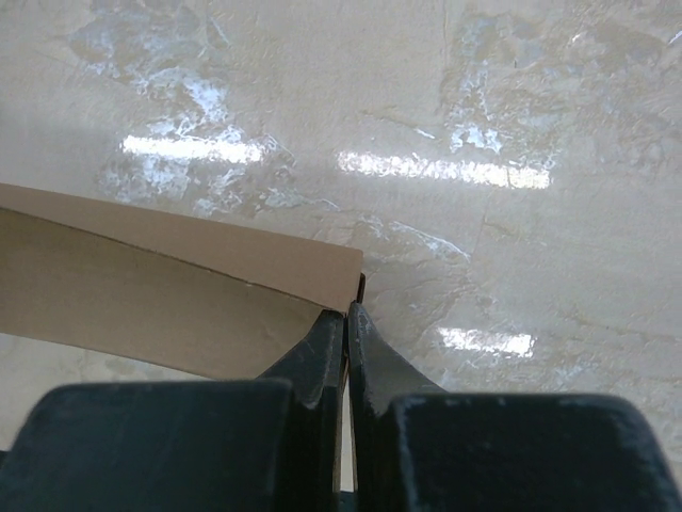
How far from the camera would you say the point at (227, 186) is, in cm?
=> 25.4 centimetres, roughly.
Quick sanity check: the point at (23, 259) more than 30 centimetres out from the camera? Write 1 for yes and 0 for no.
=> 0
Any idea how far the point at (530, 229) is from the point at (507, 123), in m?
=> Approximately 0.063 metres.
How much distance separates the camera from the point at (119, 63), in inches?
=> The camera is 9.9 inches from the point at (119, 63).
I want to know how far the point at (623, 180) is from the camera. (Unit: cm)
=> Estimated at 23.9 centimetres.
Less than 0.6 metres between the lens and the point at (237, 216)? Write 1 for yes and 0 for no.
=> 1
